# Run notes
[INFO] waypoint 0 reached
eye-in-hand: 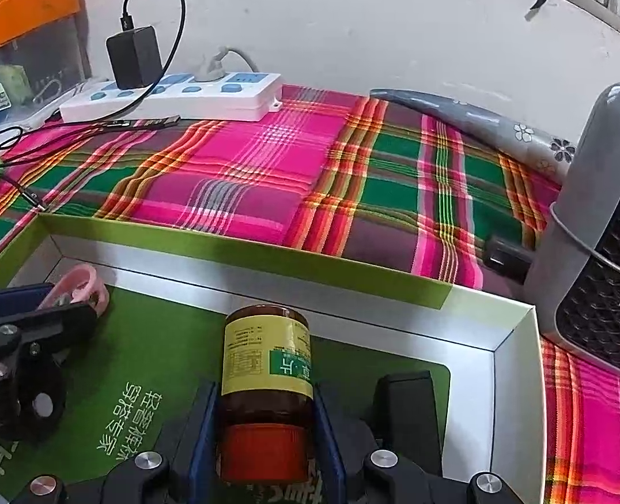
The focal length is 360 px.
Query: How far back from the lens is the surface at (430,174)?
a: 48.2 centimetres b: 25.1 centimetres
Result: b
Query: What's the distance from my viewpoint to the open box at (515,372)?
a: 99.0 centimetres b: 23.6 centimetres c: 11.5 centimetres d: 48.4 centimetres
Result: c
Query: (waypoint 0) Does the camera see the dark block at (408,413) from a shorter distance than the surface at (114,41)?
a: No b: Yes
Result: b
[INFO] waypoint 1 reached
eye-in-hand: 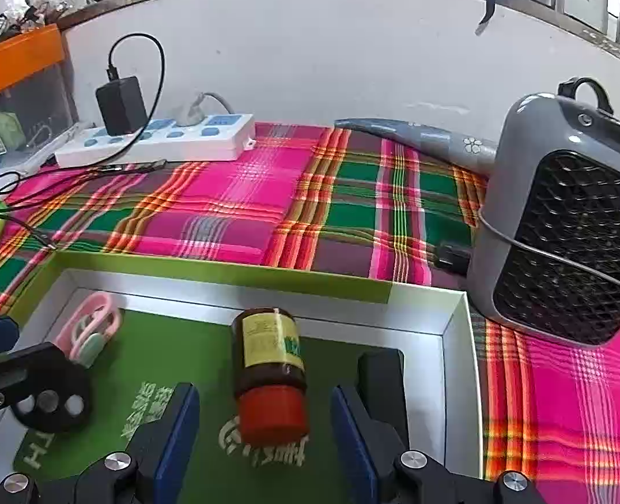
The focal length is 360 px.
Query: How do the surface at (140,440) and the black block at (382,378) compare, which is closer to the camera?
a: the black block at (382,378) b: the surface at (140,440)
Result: b
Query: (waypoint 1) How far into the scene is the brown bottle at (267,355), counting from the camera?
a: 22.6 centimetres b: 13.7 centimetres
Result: b
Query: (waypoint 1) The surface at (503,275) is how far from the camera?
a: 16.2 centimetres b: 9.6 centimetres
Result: a
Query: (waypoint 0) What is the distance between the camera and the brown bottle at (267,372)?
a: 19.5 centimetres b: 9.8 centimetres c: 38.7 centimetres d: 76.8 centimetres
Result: b
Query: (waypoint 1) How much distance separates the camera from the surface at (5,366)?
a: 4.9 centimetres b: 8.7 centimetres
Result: b
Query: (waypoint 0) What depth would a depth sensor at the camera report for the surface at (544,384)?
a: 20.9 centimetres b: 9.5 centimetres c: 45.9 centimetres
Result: b
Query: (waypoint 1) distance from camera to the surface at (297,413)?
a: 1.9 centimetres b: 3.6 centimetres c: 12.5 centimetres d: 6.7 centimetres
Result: c
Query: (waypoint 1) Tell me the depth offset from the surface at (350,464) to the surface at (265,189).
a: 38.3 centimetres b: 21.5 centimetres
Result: b
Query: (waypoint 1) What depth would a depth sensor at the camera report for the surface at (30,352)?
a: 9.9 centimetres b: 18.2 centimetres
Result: a
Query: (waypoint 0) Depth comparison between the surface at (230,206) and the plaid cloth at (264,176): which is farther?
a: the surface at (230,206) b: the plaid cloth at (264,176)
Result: b
